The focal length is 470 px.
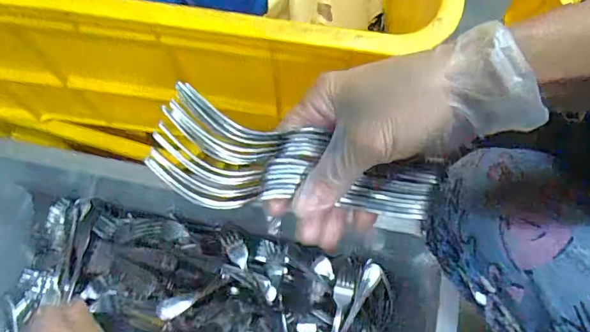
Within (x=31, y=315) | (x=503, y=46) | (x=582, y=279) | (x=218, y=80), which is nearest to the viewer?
(x=503, y=46)

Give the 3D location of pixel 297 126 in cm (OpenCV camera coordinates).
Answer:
(0.1, -2.4, 28.5)

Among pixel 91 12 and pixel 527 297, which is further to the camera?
pixel 527 297

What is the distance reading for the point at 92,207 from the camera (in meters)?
0.631

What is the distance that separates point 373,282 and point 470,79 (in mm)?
457

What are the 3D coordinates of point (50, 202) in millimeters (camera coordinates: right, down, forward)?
(-326, 49, 623)

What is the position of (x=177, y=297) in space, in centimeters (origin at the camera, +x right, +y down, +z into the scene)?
(-15.3, 17.1, 60.5)

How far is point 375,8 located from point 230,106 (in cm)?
23.5

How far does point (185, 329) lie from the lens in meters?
0.598

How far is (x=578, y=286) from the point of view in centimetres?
33.1

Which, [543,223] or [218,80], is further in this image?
[218,80]

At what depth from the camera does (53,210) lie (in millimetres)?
632

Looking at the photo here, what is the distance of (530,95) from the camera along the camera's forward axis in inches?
9.54

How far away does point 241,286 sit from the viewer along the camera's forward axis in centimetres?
61.6

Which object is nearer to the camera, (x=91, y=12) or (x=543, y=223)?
(x=91, y=12)

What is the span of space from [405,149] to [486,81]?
0.177ft

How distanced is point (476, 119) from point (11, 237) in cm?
56.3

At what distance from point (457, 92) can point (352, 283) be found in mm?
451

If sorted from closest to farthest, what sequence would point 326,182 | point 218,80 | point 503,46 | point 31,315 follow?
1. point 503,46
2. point 326,182
3. point 218,80
4. point 31,315

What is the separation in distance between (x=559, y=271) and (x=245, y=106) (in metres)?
0.284

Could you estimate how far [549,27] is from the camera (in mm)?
243

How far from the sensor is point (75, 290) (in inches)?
23.76

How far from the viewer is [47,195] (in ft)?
2.023
